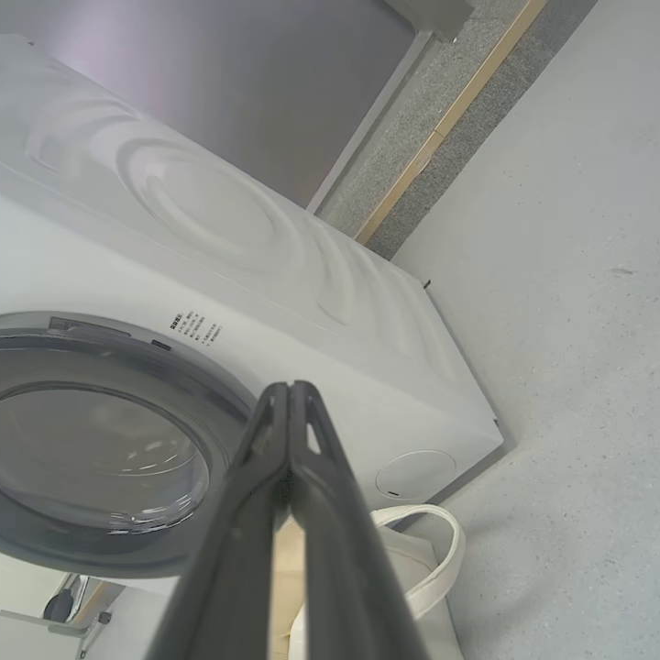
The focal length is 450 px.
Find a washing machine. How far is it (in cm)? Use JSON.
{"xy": [56, 287], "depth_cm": 43.2}
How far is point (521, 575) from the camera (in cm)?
52.5
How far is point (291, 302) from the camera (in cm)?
53.1
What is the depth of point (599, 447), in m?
0.512
